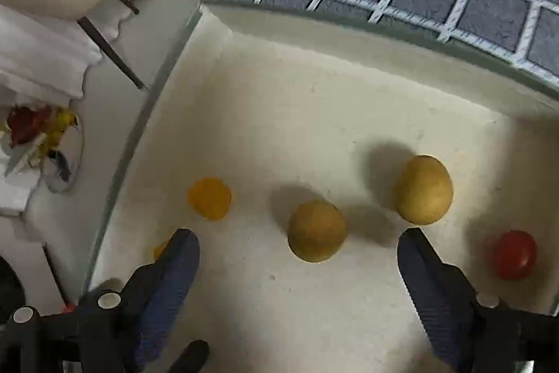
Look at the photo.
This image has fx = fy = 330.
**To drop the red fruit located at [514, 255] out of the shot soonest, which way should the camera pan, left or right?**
Left.

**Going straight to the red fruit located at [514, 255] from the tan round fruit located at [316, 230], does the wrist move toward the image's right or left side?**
Right.

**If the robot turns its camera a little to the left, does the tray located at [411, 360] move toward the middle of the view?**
No.

